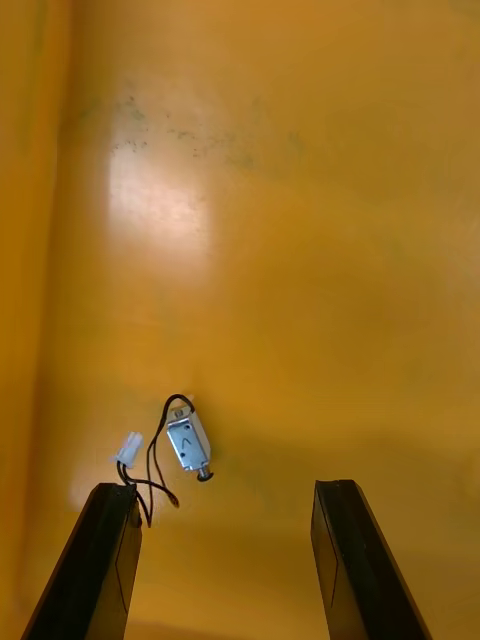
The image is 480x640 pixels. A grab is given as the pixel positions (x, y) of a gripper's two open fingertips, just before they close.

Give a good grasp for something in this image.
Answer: [[154, 453], [233, 429]]

